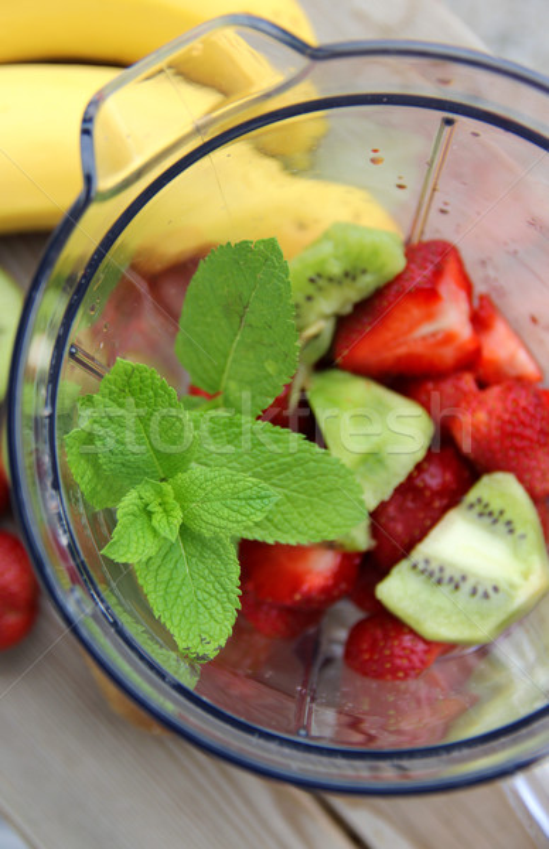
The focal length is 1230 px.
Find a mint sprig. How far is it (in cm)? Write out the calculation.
Pixel: (210, 452)
Endpoints: (181, 650), (244, 242)
Span in the image = sqrt((244 - 181)^2 + (650 - 242)^2) = 413 px
True span ≈ 8.8 cm
Distance = focal length * true span / span in the image = 1230 * 8.8 / 413 = 26.2 cm
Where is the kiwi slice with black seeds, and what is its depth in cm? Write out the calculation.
Pixel: (343, 270)
Endpoints: (296, 303), (395, 234)
Span in the image = sqrt((395 - 296)^2 + (303 - 234)^2) = 121 px
True span ≈ 2.9 cm
Distance = focal length * true span / span in the image = 1230 * 2.9 / 121 = 29.5 cm
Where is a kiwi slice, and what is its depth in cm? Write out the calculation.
Pixel: (370, 429)
Endpoints: (320, 372), (408, 474)
Span in the image = sqrt((408 - 320)^2 + (474 - 372)^2) = 135 px
True span ≈ 3.1 cm
Distance = focal length * true span / span in the image = 1230 * 3.1 / 135 = 28.2 cm
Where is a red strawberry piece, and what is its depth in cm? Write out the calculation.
Pixel: (413, 320)
Endpoints: (353, 371), (466, 273)
Span in the image = sqrt((466 - 353)^2 + (371 - 273)^2) = 150 px
True span ≈ 3.6 cm
Distance = focal length * true span / span in the image = 1230 * 3.6 / 150 = 29.5 cm
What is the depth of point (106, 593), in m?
0.263
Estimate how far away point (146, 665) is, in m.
0.259
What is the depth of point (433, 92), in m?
0.274
